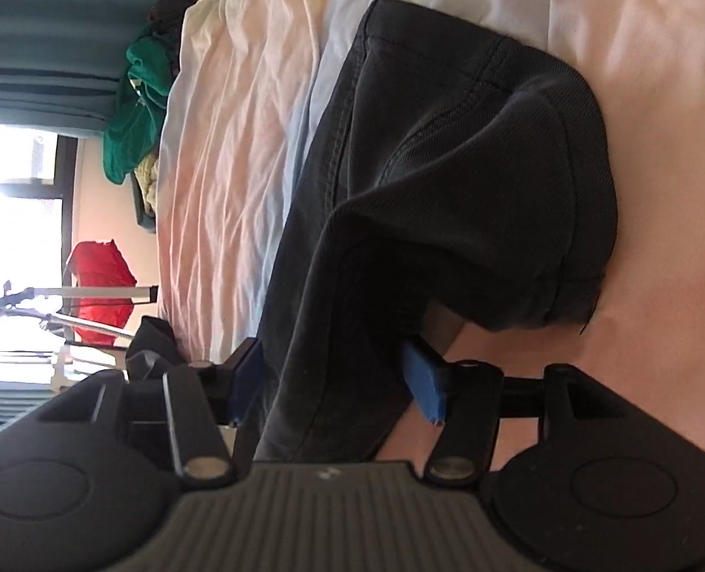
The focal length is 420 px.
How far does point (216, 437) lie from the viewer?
67 millimetres

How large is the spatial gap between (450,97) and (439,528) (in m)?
0.154

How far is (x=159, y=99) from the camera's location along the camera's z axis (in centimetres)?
113.0

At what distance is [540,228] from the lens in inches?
5.07

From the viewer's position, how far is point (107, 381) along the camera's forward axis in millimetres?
81

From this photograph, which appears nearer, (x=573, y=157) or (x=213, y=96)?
(x=573, y=157)

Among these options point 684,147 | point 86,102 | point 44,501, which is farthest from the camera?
point 86,102

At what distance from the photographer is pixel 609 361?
0.135 metres

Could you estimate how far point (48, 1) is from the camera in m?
1.040

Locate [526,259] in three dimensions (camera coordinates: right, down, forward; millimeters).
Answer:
(56, -8, 127)

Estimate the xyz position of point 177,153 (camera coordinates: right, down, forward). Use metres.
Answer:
(-0.252, -0.188, 0.549)

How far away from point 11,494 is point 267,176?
1.170ft

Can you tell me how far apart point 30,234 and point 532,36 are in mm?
2051

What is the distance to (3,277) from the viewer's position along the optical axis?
1485 millimetres

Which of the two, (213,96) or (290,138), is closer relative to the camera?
(290,138)

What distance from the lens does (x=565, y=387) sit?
0.275 feet

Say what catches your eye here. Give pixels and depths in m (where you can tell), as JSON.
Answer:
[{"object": "bed sheet", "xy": [664, 66], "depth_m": 0.104}, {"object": "trouser leg", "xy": [437, 191]}]

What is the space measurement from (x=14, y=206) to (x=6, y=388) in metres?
0.879
